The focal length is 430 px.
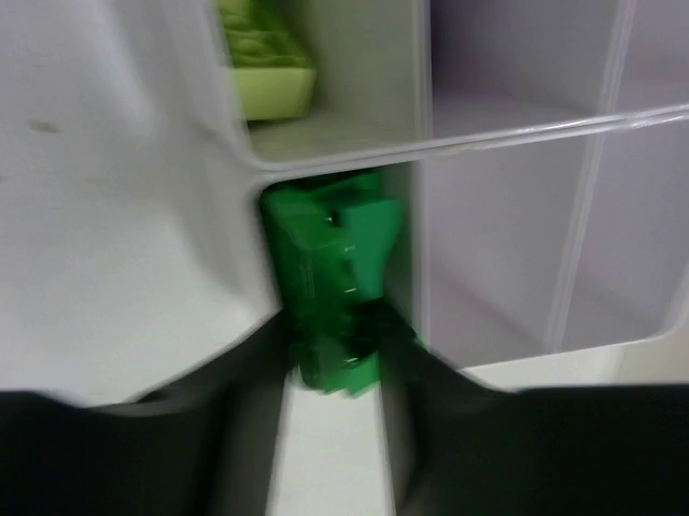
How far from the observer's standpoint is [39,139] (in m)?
0.150

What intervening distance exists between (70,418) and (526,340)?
176 millimetres

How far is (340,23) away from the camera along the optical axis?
132 millimetres

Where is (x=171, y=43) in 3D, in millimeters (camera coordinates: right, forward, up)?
(-63, 152, 79)

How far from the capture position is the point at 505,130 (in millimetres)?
123

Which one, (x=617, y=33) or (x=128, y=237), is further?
(x=128, y=237)

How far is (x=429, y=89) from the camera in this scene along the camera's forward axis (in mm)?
166

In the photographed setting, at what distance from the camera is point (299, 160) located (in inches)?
4.79

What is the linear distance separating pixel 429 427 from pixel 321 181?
93 mm

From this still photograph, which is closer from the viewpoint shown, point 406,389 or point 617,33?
point 406,389

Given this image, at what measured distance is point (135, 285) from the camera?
7.46 inches

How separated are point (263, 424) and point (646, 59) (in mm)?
173

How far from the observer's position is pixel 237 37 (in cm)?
14.2

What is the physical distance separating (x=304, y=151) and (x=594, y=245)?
14.1 cm

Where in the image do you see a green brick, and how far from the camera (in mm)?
(329, 269), 122 mm

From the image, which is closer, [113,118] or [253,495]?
[253,495]

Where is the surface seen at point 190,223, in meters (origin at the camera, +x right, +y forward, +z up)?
(-0.070, 0.191, 0.017)

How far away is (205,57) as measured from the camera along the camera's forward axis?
0.374 ft
